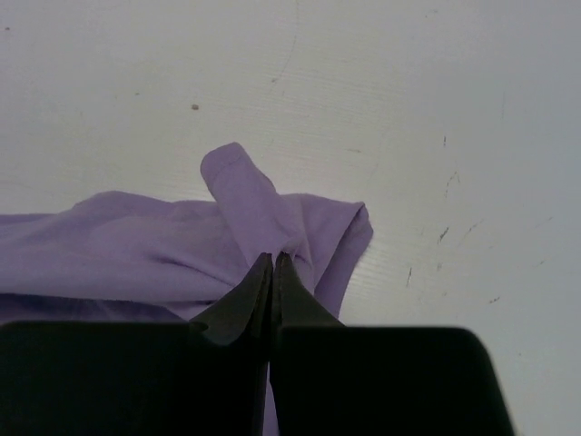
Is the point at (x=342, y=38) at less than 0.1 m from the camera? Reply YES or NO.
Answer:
NO
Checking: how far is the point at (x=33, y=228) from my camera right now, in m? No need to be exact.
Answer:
From the viewpoint of this photo, the point at (x=33, y=228) is 0.28 m away.
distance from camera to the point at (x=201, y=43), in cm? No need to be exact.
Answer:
Relative to the camera, the point at (x=201, y=43) sits at a depth of 33 cm.
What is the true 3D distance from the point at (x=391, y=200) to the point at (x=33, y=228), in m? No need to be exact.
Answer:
The vector from the point at (x=391, y=200) to the point at (x=33, y=228) has a length of 0.28 m.
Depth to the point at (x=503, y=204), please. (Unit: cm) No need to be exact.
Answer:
The estimated depth of the point at (x=503, y=204) from the camera is 28 cm.
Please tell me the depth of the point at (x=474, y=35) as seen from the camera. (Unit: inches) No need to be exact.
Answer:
The z-distance from the camera to the point at (x=474, y=35) is 13 in.
